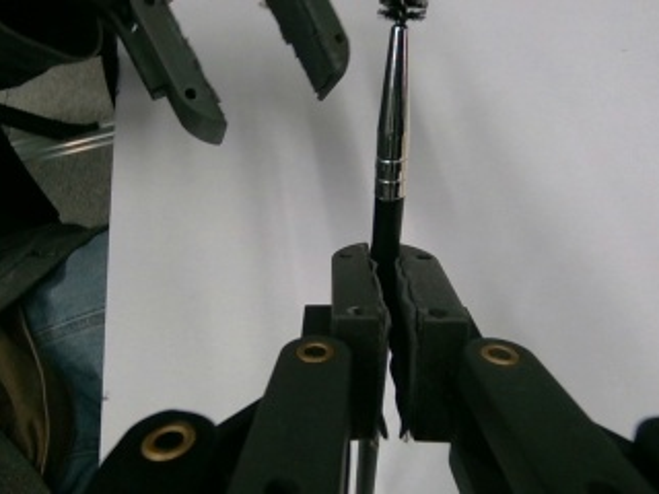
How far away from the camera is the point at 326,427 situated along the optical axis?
0.06 m

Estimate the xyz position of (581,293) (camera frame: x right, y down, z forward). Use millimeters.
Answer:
(109, 20, 192)

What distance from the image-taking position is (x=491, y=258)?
0.21 metres

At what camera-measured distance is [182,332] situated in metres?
0.21

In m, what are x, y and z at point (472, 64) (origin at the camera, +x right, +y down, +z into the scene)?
(0.086, -0.110, 0.267)

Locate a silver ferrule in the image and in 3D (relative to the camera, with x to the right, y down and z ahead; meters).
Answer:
(392, 132), at (0.013, -0.024, 0.093)

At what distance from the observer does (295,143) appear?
0.26m

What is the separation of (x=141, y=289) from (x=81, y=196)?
3.275 feet

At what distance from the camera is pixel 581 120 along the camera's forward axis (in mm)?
236

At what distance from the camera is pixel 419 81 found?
26.7 cm

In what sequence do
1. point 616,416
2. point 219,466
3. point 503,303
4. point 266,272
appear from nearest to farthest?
point 219,466 → point 616,416 → point 503,303 → point 266,272

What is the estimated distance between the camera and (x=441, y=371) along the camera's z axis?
78mm

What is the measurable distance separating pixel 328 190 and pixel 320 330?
0.518ft

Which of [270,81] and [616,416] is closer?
[616,416]

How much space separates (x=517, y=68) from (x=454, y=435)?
0.24 meters

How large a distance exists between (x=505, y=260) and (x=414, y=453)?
9.4 cm

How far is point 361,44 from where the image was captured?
0.957 feet

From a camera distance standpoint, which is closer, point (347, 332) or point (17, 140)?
point (347, 332)
